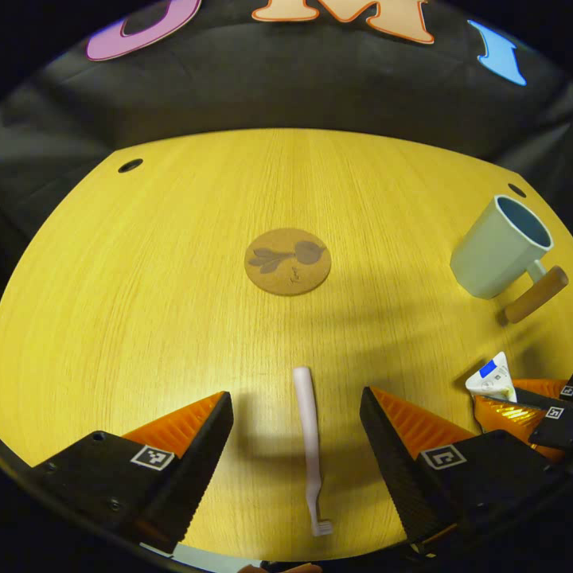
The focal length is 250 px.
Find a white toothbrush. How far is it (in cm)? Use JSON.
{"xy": [302, 376], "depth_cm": 18.0}
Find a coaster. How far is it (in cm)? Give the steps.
Position in the image: (288, 263)
Endpoints: (244, 261), (330, 261)
Size in pixels = 330 − 244 = 86 px
Physical size ≈ 8.5 cm
Depth = focal length × physical size / size in pixels = 250 × 8.5 / 86 = 24.7 cm
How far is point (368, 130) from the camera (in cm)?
42.2
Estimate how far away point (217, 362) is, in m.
0.193
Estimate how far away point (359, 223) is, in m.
0.288
